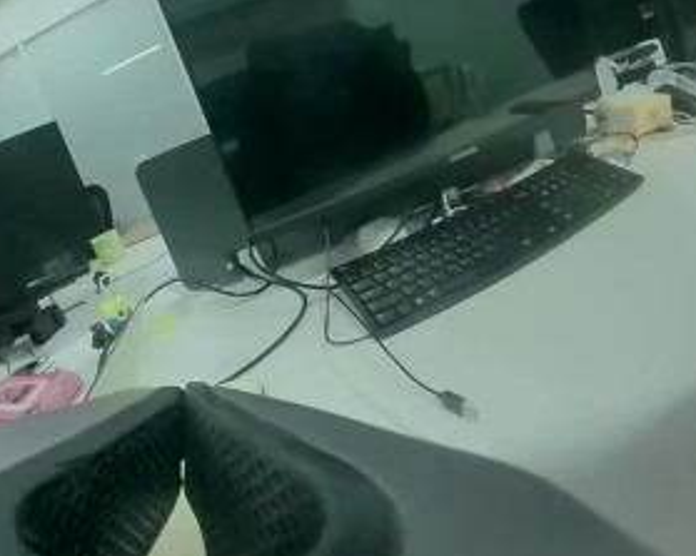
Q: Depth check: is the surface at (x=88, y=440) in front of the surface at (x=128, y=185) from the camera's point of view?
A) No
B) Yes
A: B
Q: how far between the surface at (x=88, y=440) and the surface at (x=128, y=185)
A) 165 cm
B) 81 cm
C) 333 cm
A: C
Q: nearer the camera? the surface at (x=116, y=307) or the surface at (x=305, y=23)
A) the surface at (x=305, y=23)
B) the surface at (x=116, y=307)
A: A
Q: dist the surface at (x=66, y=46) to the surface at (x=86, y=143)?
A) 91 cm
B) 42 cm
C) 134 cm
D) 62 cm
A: A
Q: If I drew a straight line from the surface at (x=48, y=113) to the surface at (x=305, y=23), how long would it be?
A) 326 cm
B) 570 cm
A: A
